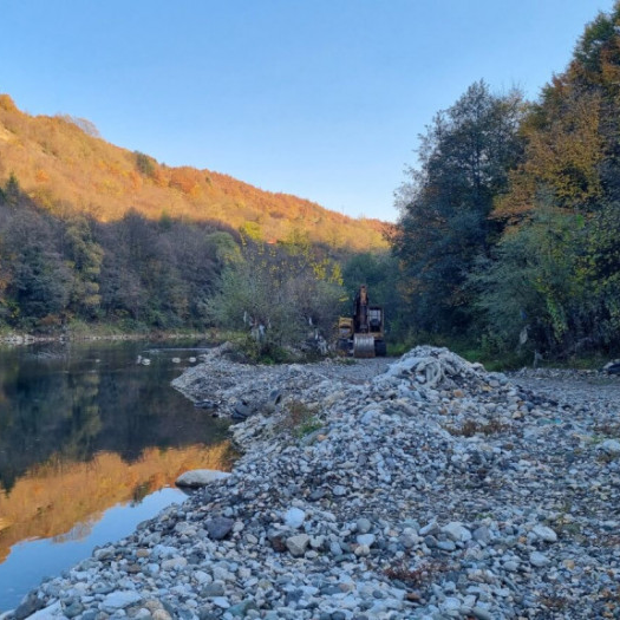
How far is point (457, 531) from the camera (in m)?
6.06
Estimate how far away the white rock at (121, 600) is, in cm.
487.5
